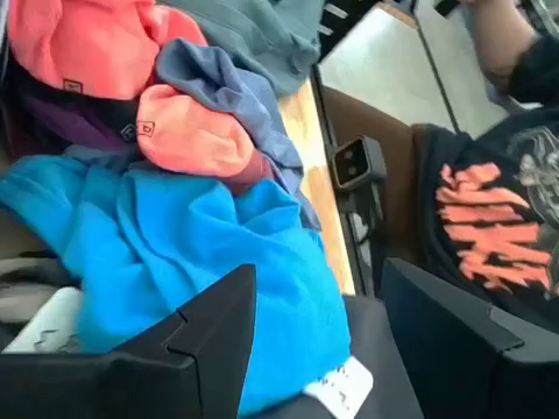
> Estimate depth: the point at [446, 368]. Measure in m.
Looks like 0.073 metres.
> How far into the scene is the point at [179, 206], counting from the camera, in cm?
The point at [179, 206] sits about 20.9 centimetres away.
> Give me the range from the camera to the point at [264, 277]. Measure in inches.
Its depth is about 7.7 inches.
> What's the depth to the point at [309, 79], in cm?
Close to 44.7 centimetres.
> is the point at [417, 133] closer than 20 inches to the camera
No.
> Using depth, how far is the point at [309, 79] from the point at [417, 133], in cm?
I get 44.1 centimetres.
